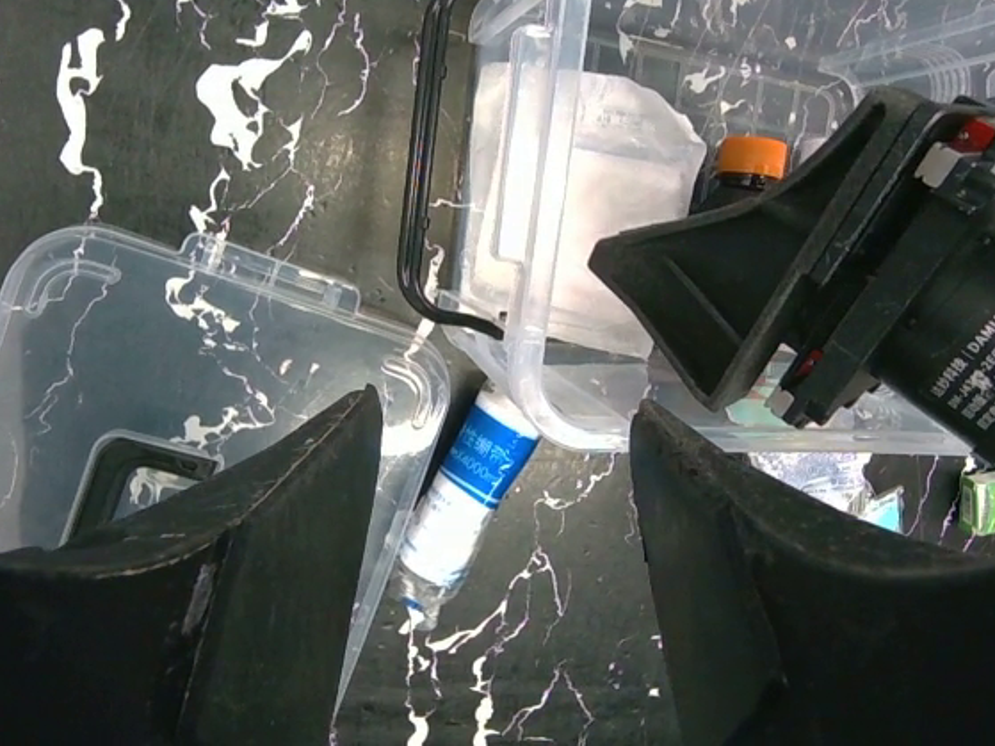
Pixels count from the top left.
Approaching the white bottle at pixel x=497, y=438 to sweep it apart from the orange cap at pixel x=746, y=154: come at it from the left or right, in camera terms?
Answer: Right.
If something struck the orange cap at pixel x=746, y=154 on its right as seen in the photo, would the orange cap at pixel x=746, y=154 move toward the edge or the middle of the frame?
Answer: The middle.
